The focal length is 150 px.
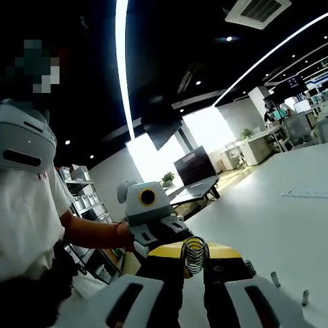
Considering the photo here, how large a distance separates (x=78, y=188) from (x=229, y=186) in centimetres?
345.3

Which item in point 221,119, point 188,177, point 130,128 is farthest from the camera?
point 221,119

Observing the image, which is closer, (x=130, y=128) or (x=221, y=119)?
(x=130, y=128)

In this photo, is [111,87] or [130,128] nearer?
[111,87]

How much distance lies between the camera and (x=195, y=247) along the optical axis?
0.10m

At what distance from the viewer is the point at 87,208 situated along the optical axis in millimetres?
2204

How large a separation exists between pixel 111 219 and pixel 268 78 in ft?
23.19

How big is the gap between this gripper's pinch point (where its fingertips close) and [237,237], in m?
0.39

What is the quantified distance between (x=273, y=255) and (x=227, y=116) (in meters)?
5.30

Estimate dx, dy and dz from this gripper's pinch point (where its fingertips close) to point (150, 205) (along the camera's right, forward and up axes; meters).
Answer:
(-0.049, 0.101, 0.006)

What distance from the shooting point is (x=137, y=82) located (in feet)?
8.93

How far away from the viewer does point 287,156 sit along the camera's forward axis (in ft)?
2.45

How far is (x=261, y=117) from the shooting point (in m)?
4.72

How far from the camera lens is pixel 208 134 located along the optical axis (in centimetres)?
462.9

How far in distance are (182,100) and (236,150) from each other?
2251 mm

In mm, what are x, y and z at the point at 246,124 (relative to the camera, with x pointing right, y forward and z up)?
(3024, 4661, 1551)

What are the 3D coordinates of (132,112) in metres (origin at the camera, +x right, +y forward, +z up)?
(-0.847, 3.558, 1.338)

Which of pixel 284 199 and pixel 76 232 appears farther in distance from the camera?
pixel 284 199

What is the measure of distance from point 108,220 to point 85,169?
1.26 metres

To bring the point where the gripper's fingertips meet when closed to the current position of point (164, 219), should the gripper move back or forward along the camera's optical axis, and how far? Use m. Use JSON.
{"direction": "forward", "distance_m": 0.105}

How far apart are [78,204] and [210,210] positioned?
7.105 ft

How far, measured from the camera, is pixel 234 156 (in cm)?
406.8

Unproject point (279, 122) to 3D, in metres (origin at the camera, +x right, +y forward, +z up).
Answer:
(3.037, 2.885, 1.218)

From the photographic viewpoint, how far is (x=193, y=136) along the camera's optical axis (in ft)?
15.07

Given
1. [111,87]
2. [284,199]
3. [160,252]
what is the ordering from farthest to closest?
[111,87] > [284,199] > [160,252]

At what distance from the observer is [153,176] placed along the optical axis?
428.8 centimetres

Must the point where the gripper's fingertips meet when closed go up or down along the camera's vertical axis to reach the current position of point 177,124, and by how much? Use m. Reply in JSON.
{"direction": "up", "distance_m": 0.310}
